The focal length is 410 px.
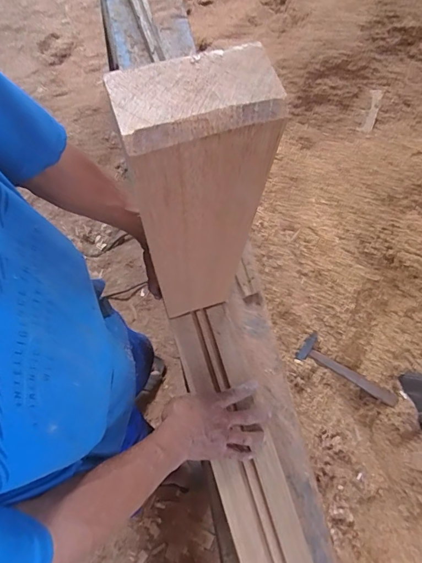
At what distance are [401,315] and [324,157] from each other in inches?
17.35

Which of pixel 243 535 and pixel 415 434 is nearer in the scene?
pixel 243 535

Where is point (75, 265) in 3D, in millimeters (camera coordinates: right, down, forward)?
(-146, -17, 444)

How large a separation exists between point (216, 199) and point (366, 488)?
0.979m

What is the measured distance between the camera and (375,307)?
101.9 cm

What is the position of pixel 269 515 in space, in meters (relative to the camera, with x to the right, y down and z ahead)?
(0.088, 0.354, 0.624)

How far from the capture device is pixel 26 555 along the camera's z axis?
32.4 cm

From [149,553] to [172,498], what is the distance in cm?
15.8

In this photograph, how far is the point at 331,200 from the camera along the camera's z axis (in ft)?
3.311

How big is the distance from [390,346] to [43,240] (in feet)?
2.894

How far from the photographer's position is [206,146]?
260 millimetres

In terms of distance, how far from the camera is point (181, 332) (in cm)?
69.1

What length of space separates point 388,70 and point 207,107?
97.9cm

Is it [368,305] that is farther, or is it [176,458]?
[368,305]

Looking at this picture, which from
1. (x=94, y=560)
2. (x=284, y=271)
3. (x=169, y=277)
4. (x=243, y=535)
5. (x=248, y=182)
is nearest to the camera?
(x=248, y=182)

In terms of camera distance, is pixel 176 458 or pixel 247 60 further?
pixel 176 458

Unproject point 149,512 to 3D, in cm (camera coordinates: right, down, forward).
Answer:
(-17.7, 66.6, 119.4)

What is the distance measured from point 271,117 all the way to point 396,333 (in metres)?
0.877

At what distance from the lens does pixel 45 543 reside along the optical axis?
0.350 meters

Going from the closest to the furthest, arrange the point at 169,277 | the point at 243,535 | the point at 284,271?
the point at 169,277
the point at 243,535
the point at 284,271

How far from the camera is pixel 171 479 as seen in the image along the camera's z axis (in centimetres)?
116.9

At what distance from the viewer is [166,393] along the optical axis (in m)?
1.303

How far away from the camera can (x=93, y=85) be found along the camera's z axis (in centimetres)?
156.1
